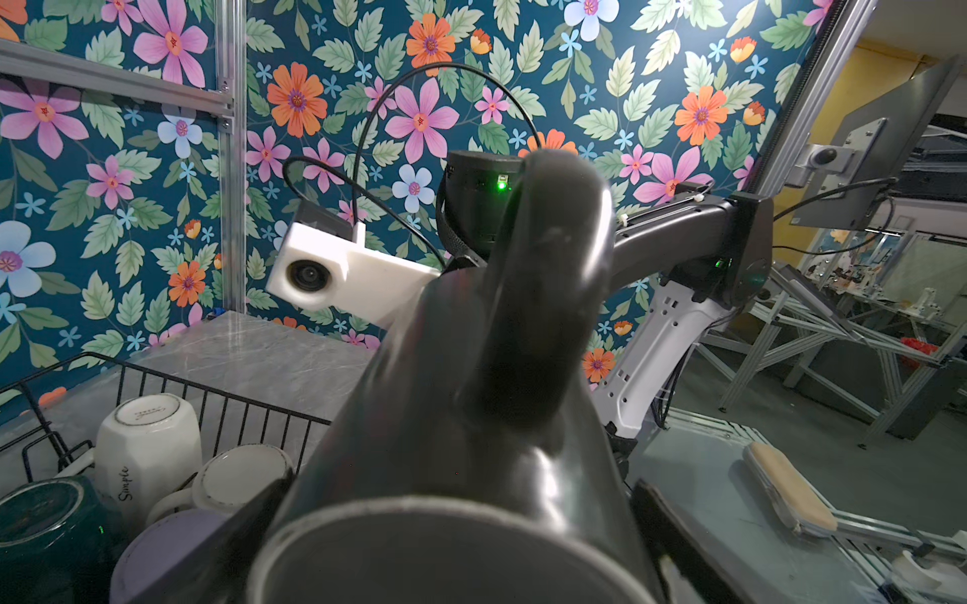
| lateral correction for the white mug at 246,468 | Left. |
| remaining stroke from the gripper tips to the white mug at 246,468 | 16.8 centimetres. |
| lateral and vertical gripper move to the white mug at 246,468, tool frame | Left 20.8 centimetres, down 19.2 centimetres. |
